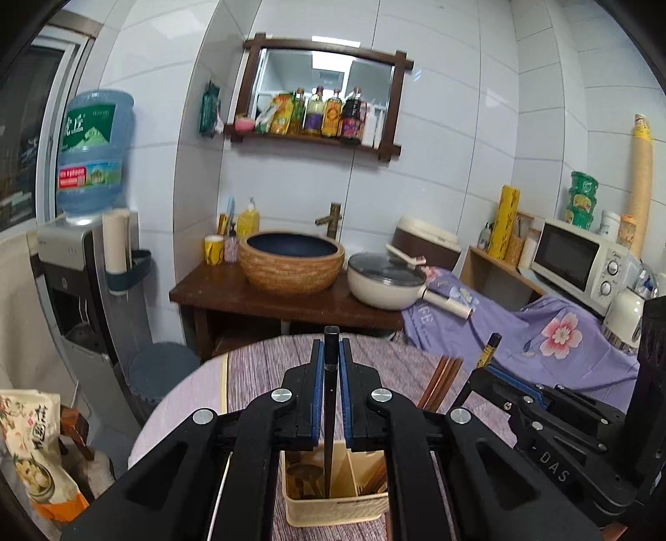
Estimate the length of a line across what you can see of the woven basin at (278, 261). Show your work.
Actual size ≈ 34.7 cm
Opposite edges: (239, 263), (342, 263)
Size in the image = 342 - 239 = 103 px
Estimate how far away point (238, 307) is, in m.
0.758
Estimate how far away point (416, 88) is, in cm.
90.4
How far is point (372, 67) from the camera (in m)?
0.869
